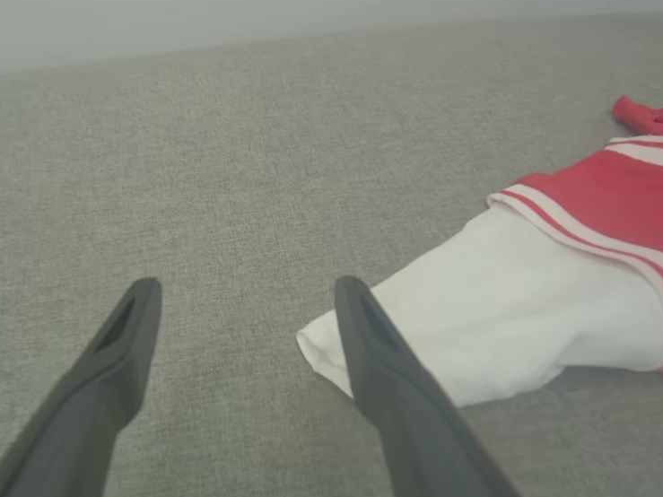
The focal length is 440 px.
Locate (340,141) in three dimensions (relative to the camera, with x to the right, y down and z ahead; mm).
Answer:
(4, -61, 256)

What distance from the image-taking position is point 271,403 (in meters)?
0.159

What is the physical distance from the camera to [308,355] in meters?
0.171

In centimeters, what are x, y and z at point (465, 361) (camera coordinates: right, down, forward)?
(4.6, 4.0, 16.1)

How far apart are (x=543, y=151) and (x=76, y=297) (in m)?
0.256

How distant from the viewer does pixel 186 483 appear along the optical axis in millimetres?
140

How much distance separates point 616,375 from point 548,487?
0.056m

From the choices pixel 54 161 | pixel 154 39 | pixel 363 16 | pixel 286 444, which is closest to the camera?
pixel 286 444

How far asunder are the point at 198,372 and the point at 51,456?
0.353ft

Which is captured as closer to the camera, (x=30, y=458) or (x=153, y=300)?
(x=30, y=458)

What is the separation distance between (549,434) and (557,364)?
0.026 meters

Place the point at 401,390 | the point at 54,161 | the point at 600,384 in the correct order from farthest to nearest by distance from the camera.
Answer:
the point at 54,161 > the point at 600,384 > the point at 401,390

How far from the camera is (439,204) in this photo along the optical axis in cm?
22.9

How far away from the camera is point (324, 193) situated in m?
0.227

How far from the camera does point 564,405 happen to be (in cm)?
17.4

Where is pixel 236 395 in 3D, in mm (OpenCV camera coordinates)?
(-36, 55, 159)

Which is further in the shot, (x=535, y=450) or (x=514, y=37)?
(x=514, y=37)

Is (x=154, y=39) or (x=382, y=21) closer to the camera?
(x=154, y=39)

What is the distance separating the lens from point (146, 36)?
481 mm

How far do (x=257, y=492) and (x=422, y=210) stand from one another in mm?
148

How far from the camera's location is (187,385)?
0.158 m

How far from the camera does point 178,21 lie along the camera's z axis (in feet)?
1.577

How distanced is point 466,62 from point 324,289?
227 millimetres
